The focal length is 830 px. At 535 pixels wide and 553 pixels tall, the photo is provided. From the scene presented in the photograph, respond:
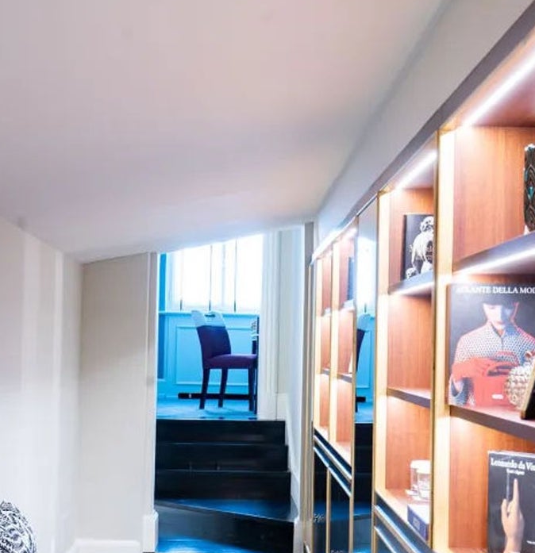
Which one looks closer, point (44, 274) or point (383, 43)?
point (383, 43)

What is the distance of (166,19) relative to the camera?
1614mm

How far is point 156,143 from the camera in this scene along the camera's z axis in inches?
99.6

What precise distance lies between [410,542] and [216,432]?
462cm

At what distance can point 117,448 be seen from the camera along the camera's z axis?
5.42 metres

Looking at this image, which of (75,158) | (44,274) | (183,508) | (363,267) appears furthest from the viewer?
(183,508)

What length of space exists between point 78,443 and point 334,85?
142 inches

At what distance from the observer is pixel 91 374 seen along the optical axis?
5414 millimetres

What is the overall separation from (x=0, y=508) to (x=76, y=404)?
197 cm

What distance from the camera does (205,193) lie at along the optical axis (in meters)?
3.61

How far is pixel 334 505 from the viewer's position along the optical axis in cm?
376

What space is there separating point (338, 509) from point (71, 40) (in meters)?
2.61

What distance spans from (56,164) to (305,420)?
10.6 feet

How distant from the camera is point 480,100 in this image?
5.60ft

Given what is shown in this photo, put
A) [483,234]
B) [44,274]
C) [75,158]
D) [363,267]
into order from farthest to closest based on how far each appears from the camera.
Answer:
[44,274] → [363,267] → [75,158] → [483,234]

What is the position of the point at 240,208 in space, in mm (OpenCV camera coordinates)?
(-140, -357, 4350)

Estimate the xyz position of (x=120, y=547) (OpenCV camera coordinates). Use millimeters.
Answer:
(-963, 1775, 5346)

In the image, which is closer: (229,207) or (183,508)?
(229,207)

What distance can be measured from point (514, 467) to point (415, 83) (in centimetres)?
116

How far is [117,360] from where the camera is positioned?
542cm

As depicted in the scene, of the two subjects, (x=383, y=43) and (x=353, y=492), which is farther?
(x=353, y=492)

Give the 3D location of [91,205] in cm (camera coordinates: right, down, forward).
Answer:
(-71, -28, 332)

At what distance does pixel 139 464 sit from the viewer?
542cm
